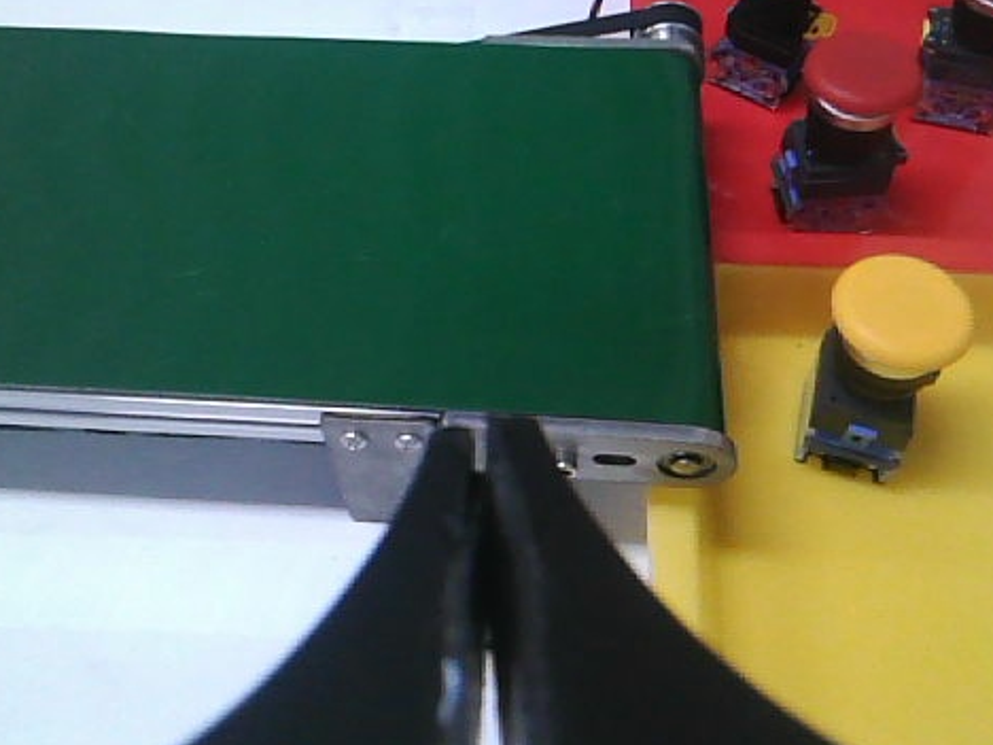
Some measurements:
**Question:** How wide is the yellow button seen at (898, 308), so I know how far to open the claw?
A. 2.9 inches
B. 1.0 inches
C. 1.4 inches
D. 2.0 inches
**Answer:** C. 1.4 inches

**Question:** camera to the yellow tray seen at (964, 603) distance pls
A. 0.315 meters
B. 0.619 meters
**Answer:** A. 0.315 meters

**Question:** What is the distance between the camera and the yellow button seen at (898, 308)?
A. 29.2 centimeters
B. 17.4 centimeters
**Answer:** A. 29.2 centimeters

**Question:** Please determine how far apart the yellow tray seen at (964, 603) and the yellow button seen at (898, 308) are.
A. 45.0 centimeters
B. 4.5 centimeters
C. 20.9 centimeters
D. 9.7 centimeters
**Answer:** D. 9.7 centimeters

